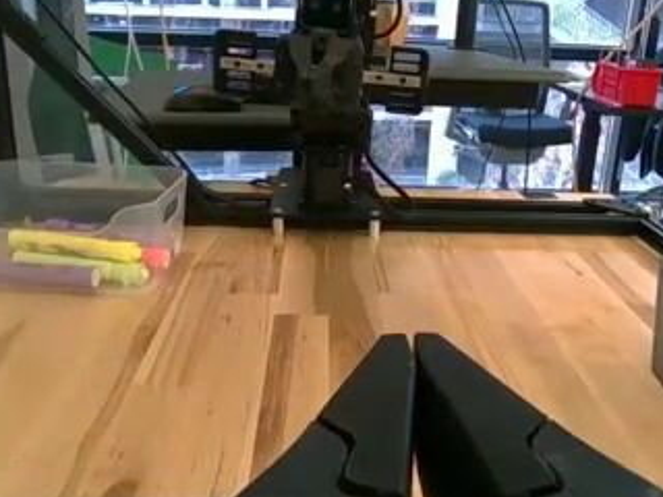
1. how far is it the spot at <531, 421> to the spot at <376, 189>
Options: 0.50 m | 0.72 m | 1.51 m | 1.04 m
0.72 m
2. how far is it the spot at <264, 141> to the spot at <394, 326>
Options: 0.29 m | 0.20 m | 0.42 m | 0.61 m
0.61 m
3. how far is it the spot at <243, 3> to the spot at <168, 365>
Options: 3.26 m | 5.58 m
3.26 m
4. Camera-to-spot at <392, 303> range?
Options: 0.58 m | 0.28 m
0.58 m
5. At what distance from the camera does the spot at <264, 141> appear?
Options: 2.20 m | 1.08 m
1.08 m
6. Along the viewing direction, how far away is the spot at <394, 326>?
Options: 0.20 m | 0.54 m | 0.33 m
0.54 m
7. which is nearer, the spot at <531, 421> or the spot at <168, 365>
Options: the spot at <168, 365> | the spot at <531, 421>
the spot at <531, 421>
